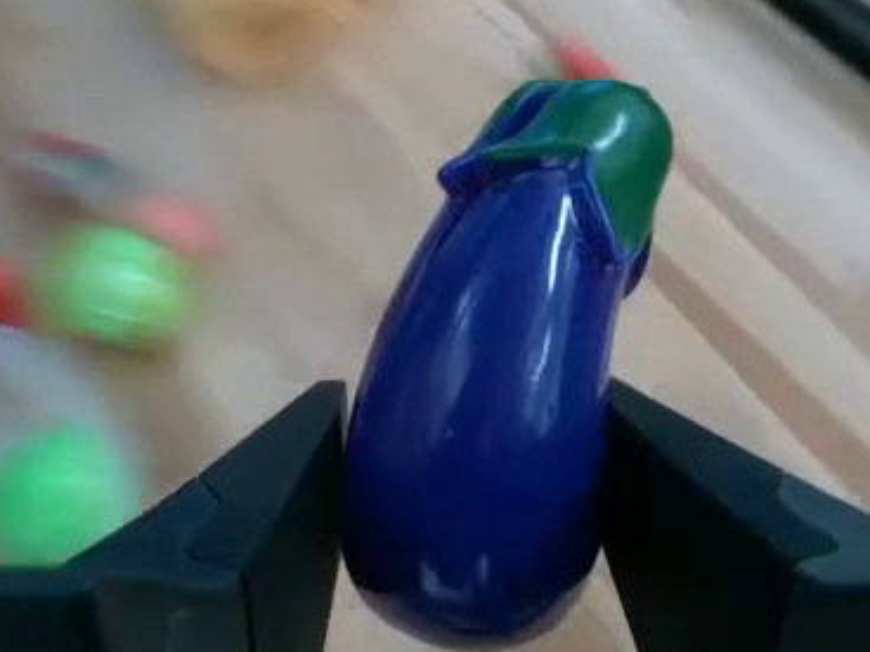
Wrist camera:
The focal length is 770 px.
What depth does the camera see the purple toy eggplant at? I need it in centimeters. Use a full sentence. -> The distance from the camera to the purple toy eggplant is 8.3 centimeters.
Can I get the width of the purple toy eggplant? I need it in centimeters. Use a full sentence. -> From the image, the width of the purple toy eggplant is estimated at 2.7 centimeters.
What's the span of the purple toy eggplant along its longest direction? I need it in centimeters. Use a full sentence. -> A ruler laid along the purple toy eggplant would read about 7.1 centimeters.
